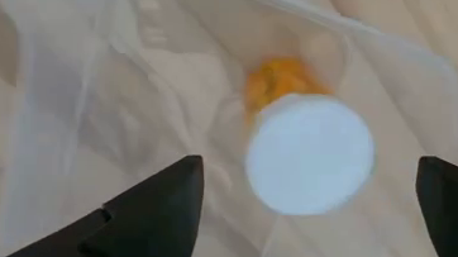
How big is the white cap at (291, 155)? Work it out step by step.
Physical size ≈ 4.9 cm
Endpoints: (246, 155), (373, 155)
Size in pixels = 373 - 246 = 127 px
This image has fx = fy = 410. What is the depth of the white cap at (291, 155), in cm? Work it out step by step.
Distance = focal length · physical size / size in pixels = 410 · 4.9 / 127 = 15.8 cm
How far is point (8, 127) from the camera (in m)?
0.208
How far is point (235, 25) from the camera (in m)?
0.204
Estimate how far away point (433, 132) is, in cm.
24.0
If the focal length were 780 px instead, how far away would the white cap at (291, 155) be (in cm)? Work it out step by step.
Distance = focal length · physical size / size in pixels = 780 · 4.9 / 127 = 30.1 cm
